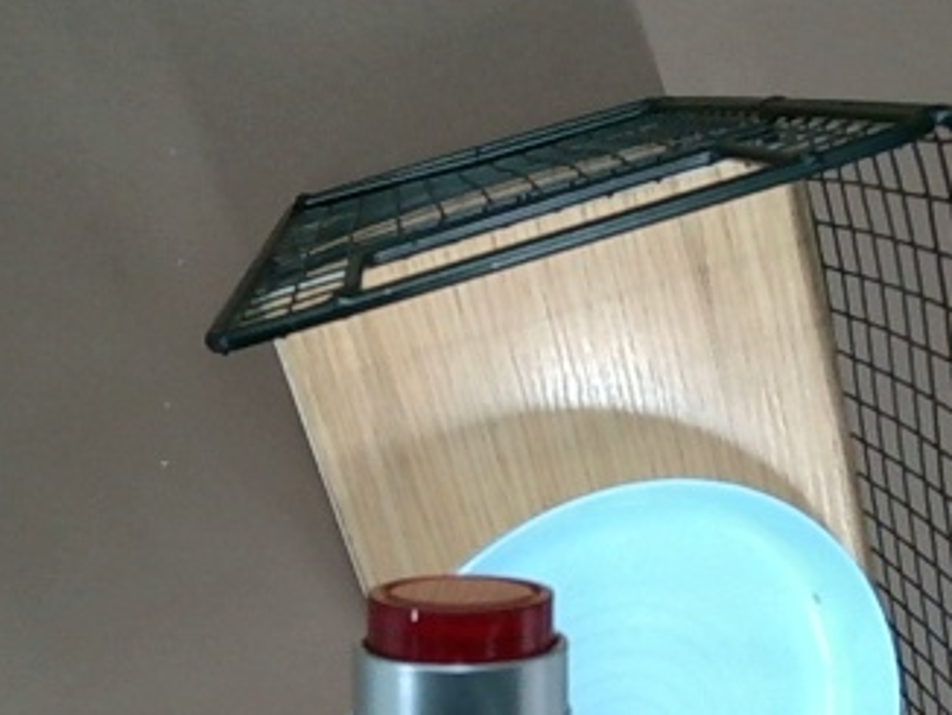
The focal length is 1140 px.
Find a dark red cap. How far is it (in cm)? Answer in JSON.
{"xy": [433, 617], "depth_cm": 14.0}
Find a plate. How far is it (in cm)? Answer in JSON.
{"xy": [734, 663], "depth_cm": 35.6}
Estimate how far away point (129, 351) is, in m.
0.461
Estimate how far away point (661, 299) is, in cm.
31.9
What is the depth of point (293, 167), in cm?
44.6
